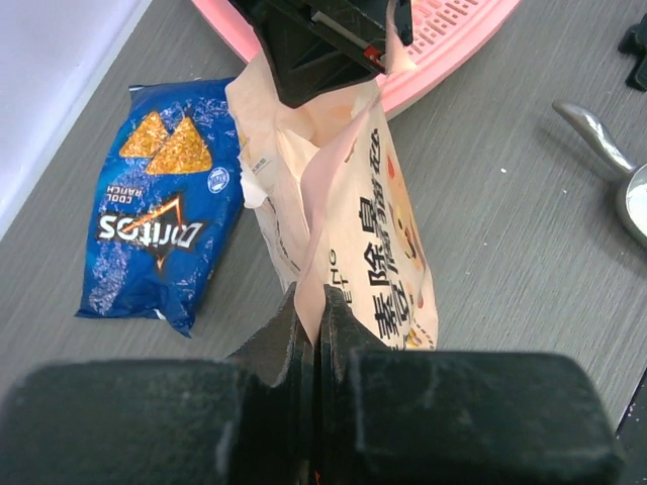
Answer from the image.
**From where this photo was taken, how far away is point 605,151?
A) 14 in B) 21 in**
A

**From where this photo was taken, how far away is point 312,289?
A) 5 in B) 3 in C) 9 in**
A

**From where this photo was taken, how far away is point 470,308?
A) 4 in B) 15 in C) 8 in**
B

